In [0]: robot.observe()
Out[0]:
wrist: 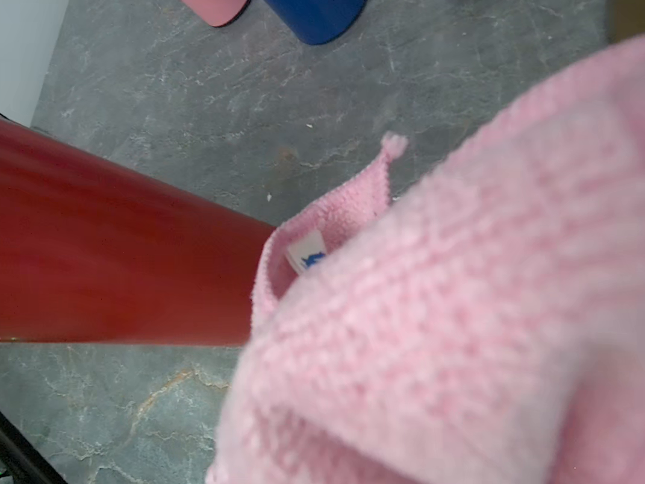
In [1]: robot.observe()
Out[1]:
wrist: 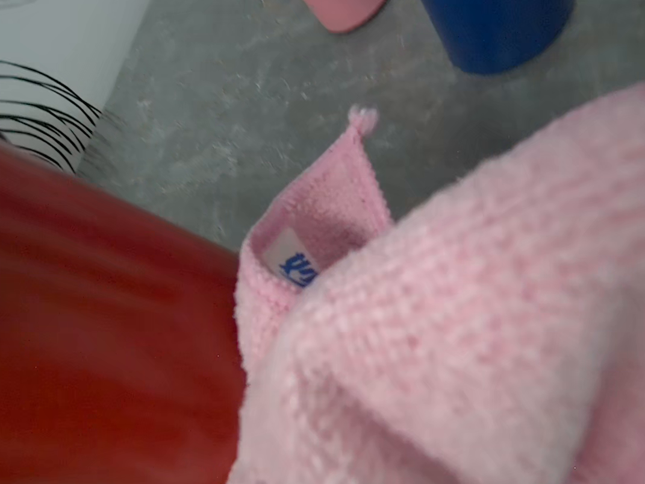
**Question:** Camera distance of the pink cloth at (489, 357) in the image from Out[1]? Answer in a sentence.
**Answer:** From where the picture was taken, the pink cloth at (489, 357) in the image from Out[1] is about 0.045 m away.

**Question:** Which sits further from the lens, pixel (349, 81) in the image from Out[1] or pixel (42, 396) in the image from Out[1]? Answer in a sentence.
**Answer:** Between pixel (42, 396) in the image from Out[1] and pixel (349, 81) in the image from Out[1], the more distant from the lens is pixel (349, 81) in the image from Out[1].

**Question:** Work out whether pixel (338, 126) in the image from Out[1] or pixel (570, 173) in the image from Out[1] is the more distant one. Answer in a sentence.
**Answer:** Between pixel (570, 173) in the image from Out[1] and pixel (338, 126) in the image from Out[1], the one that lies farther from the camera is pixel (338, 126) in the image from Out[1].

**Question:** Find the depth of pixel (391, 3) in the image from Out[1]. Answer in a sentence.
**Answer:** Pixel (391, 3) in the image from Out[1] lies at roughly 0.272 m from the camera.

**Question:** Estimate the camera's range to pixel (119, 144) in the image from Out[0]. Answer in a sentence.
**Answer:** Pixel (119, 144) in the image from Out[0] has a depth from the camera of 0.417 m.

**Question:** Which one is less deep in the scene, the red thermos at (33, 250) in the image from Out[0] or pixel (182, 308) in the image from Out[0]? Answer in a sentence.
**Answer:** Between the red thermos at (33, 250) in the image from Out[0] and pixel (182, 308) in the image from Out[0], the one more in the foreground is the red thermos at (33, 250) in the image from Out[0].

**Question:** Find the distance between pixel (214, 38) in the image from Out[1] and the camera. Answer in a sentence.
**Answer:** The camera sees pixel (214, 38) in the image from Out[1] at a depth of 0.408 m.

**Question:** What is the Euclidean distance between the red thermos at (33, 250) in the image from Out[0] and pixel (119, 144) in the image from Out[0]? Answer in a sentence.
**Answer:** The distance from the red thermos at (33, 250) in the image from Out[0] to pixel (119, 144) in the image from Out[0] is 0.343 m.

